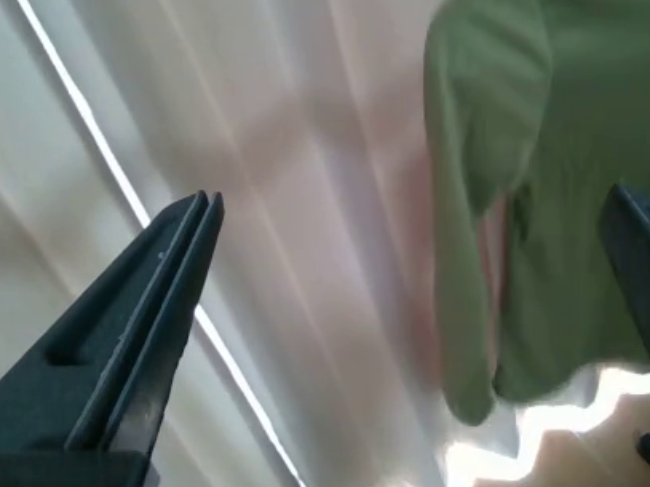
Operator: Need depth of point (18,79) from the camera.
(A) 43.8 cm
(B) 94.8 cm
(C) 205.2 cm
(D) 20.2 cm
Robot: A
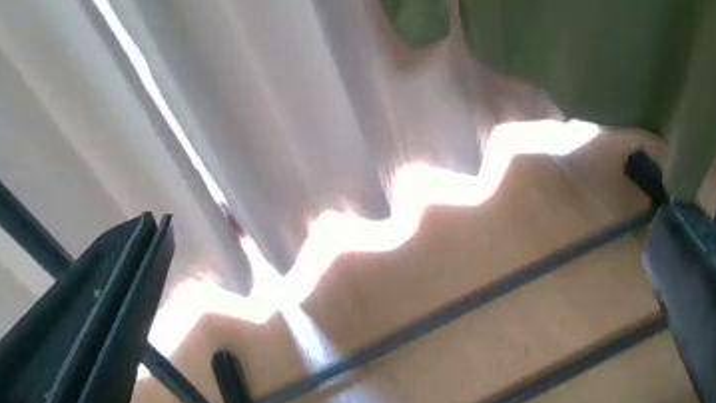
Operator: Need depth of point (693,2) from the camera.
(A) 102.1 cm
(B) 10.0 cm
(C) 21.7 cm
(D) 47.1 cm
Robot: D
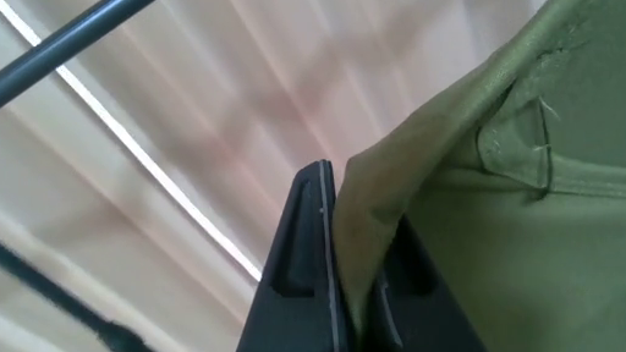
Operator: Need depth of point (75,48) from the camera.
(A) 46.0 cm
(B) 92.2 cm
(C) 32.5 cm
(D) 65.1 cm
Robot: C
